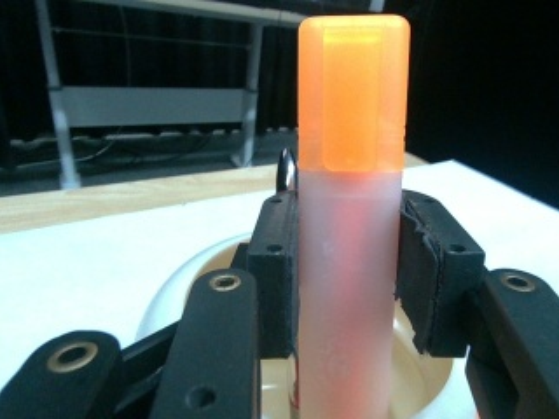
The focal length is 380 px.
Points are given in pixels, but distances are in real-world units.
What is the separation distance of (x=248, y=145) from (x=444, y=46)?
972 mm

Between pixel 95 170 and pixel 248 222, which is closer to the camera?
pixel 248 222

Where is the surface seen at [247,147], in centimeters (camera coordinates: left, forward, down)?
(14.9, 182.8, -29.5)

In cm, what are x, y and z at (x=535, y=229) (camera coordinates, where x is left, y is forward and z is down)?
(-27.7, 38.7, 2.2)

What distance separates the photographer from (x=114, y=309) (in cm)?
23.3

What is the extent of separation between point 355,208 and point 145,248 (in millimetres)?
237

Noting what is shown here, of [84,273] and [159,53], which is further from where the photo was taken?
[159,53]

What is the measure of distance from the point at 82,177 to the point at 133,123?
31.8 centimetres

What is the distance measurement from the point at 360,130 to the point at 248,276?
3.6cm

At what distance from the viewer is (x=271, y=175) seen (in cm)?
47.4

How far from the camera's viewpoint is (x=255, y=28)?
62.56 inches

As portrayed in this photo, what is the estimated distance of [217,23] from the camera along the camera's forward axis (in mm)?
1688

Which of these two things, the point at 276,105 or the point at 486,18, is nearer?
the point at 486,18

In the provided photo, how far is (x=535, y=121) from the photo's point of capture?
877mm

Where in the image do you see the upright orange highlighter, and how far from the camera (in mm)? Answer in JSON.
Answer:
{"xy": [353, 217], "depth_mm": 80}

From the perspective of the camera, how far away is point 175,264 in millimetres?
275

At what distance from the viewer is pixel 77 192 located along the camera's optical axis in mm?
383

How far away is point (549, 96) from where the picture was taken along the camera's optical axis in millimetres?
847
